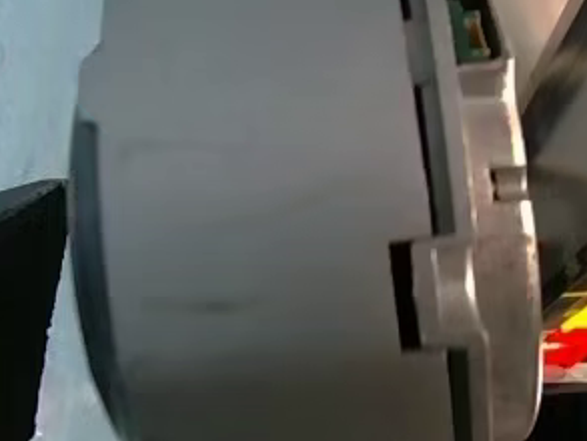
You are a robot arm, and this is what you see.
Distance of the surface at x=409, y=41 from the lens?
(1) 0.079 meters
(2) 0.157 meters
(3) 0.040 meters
(1)

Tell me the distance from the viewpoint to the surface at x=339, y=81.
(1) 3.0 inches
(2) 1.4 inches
(1)

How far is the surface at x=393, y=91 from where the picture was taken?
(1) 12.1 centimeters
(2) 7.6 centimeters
(2)

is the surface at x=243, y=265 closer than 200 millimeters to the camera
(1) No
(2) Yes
(2)

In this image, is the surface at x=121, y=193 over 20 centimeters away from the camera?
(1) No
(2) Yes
(1)

